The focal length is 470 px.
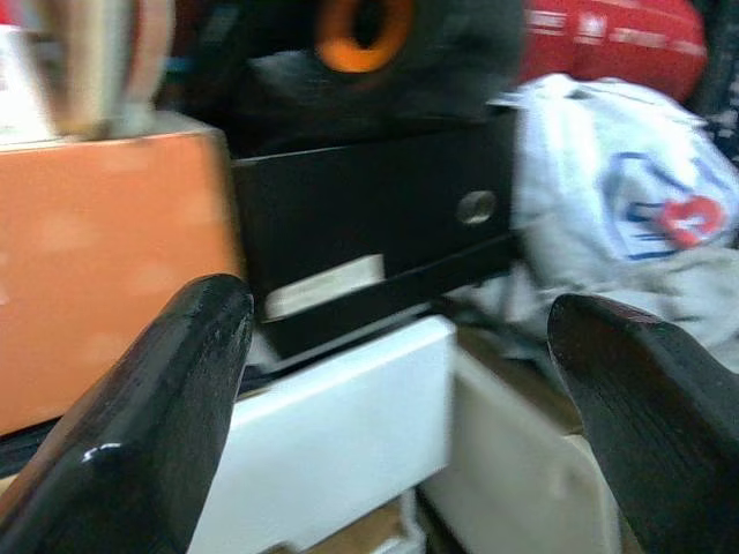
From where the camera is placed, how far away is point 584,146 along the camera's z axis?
1.336ft

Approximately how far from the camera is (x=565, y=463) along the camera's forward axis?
0.296 metres

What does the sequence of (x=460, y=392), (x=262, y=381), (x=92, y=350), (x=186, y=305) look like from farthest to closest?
(x=460, y=392) → (x=262, y=381) → (x=92, y=350) → (x=186, y=305)

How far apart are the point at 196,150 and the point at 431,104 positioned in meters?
0.122

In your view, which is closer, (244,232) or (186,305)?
(186,305)

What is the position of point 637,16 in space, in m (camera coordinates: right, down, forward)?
(0.260, -0.258, 0.465)

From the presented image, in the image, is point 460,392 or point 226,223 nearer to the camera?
point 226,223

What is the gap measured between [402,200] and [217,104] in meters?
0.129

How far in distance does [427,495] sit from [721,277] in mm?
366

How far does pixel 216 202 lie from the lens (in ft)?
0.809

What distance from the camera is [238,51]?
268mm

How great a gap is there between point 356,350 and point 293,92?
0.180 metres

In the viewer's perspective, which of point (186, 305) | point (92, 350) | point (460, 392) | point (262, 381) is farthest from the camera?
point (460, 392)

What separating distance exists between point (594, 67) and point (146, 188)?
447 millimetres

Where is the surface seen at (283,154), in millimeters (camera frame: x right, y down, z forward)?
(-47, -63, 241)

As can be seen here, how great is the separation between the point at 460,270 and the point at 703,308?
0.155m

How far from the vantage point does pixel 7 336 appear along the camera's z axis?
0.721ft

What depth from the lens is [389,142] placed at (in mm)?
267

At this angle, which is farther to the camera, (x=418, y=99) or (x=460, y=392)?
(x=460, y=392)

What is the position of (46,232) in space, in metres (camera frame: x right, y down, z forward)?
(-0.150, -0.020, 0.213)

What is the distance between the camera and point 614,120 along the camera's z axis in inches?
16.71

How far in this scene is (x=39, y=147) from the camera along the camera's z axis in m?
0.204

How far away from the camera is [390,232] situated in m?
0.295
